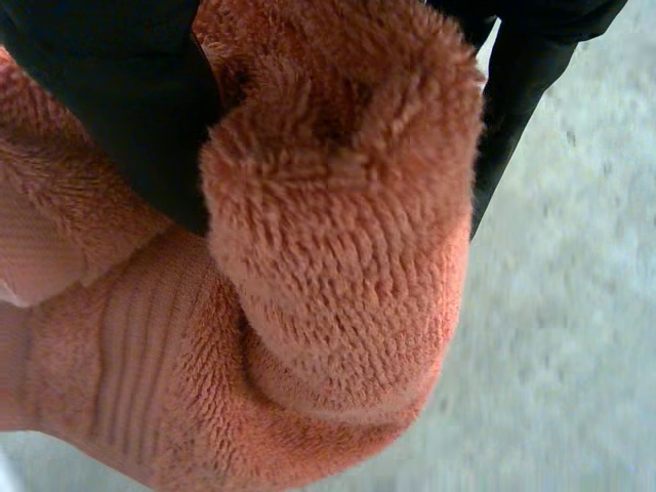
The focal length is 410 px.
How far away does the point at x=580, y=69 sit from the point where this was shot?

Roughly 0.649 m.

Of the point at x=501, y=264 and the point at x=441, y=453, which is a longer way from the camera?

The point at x=501, y=264.

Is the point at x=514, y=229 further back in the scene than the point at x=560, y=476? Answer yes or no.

Yes.

